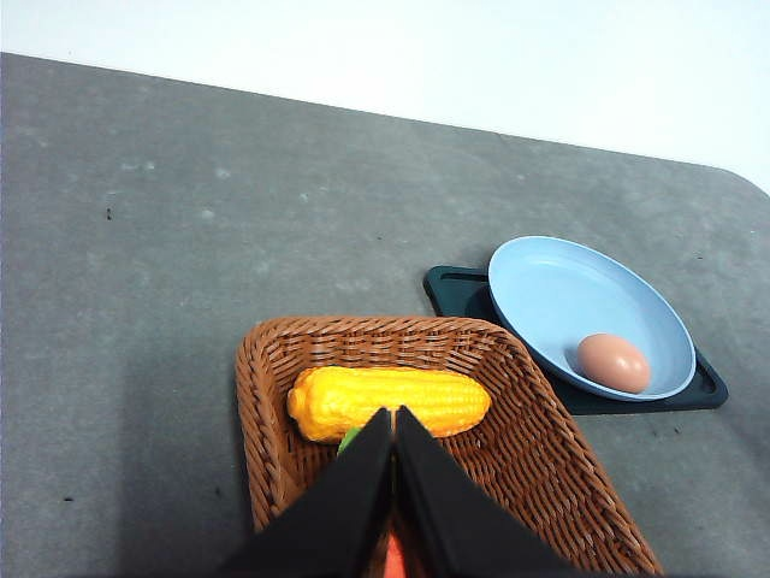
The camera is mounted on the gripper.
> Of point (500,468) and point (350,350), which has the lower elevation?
Point (500,468)
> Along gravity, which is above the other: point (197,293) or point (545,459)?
Point (545,459)
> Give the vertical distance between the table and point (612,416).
About 0.0 cm
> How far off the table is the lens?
About 30.6 cm
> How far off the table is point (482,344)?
About 5.4 cm
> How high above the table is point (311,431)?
About 4.3 cm
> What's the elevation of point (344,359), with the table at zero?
About 4.1 cm
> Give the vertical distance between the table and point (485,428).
About 1.8 cm
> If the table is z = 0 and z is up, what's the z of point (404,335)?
About 5.7 cm
